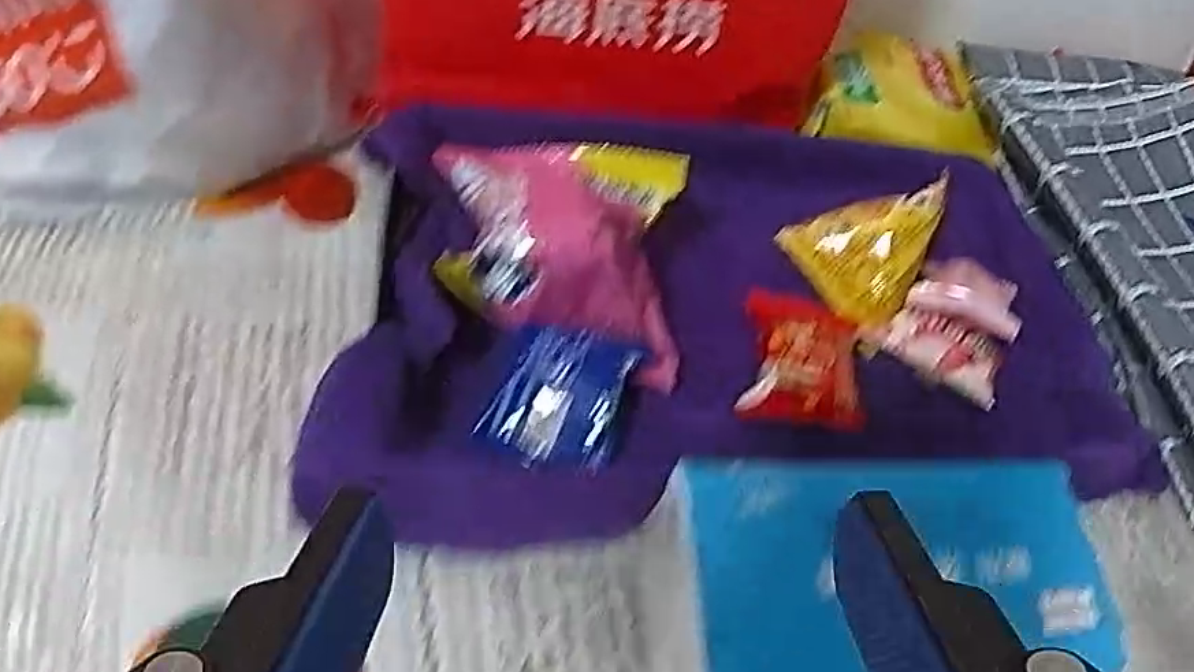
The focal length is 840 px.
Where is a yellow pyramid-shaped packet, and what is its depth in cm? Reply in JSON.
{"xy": [869, 242], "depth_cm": 37.1}
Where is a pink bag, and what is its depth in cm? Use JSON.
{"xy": [575, 256], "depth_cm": 31.1}
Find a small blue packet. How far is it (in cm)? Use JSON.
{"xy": [554, 414], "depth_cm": 30.3}
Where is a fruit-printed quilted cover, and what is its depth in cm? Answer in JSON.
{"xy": [82, 571], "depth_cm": 24.0}
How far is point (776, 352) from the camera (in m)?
0.34
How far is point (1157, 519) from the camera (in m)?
0.33
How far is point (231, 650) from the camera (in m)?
0.08
